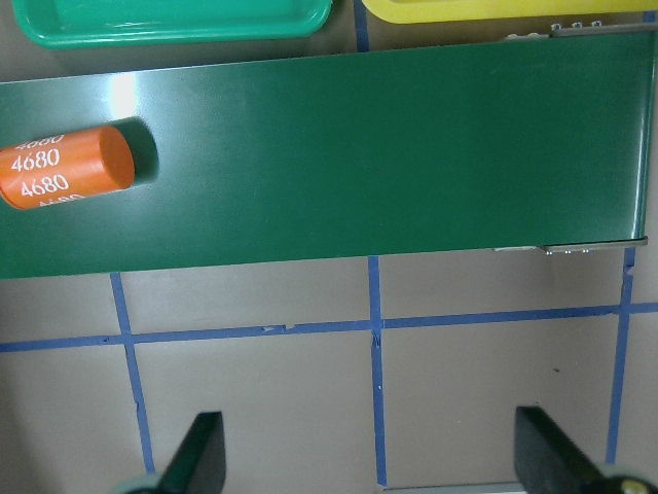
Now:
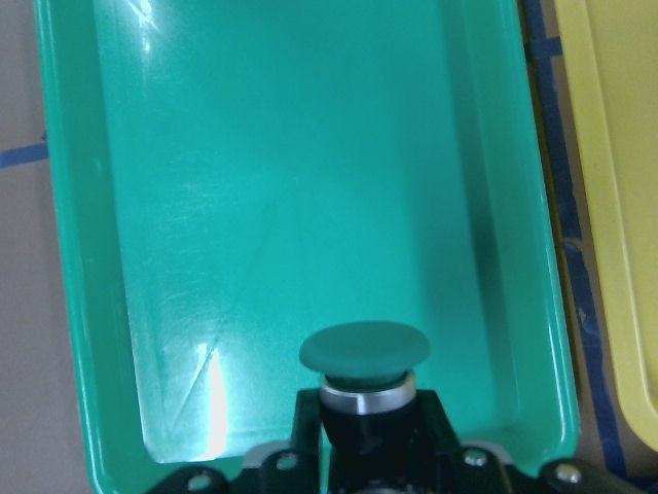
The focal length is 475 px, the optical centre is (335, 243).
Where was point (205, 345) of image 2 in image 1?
out of view
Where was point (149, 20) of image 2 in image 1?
out of view
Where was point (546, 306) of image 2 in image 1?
out of view
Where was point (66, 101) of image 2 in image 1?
out of view
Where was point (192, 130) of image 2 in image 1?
out of view
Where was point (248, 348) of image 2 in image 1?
out of view
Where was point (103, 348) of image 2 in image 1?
out of view
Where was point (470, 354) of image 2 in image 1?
out of view
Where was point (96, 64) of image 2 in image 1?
out of view
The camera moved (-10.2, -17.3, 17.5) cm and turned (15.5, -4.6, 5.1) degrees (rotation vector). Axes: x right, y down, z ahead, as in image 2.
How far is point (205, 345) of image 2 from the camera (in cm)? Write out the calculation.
In image 1: out of view, so can't triangulate
Depth by eye ≈ 26.8 cm
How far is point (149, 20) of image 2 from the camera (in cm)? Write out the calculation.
In image 1: out of view, so can't triangulate
Depth by eye ≈ 27.3 cm
